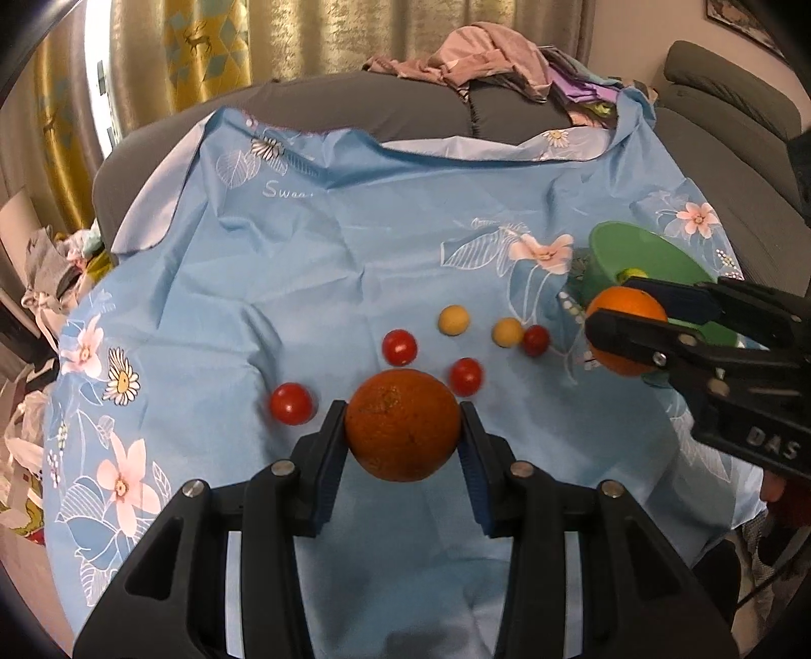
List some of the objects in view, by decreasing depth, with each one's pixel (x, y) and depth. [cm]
- green bowl: [615, 247], 30.4 cm
- blue floral cloth: [265, 273], 29.7 cm
- small yellow ball: [454, 320], 26.2 cm
- small yellow ball: [509, 332], 25.6 cm
- red cherry tomato: [536, 340], 24.7 cm
- red cherry tomato: [400, 348], 23.9 cm
- red cherry tomato: [466, 374], 22.1 cm
- red cherry tomato: [290, 403], 20.1 cm

